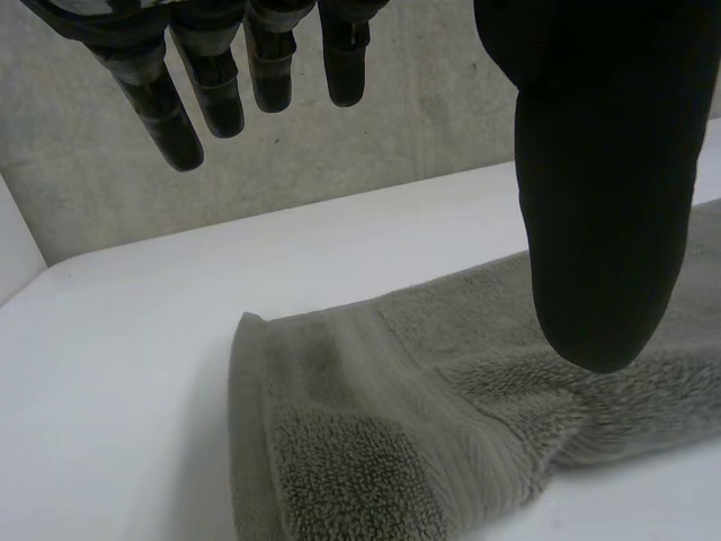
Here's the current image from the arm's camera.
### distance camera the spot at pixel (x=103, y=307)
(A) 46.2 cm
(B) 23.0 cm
(A) 46.2 cm

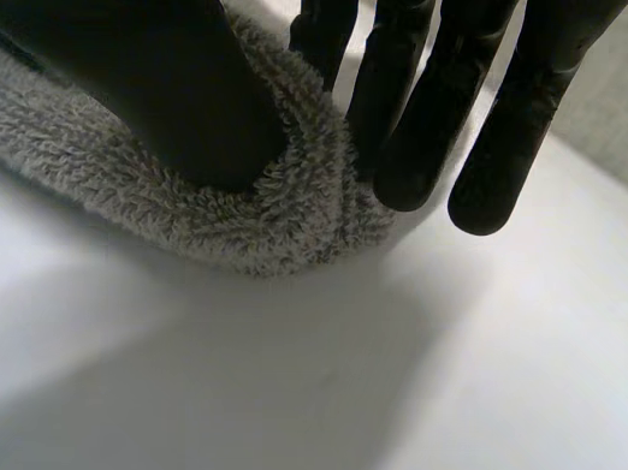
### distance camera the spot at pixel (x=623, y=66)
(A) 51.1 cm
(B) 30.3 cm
(A) 51.1 cm

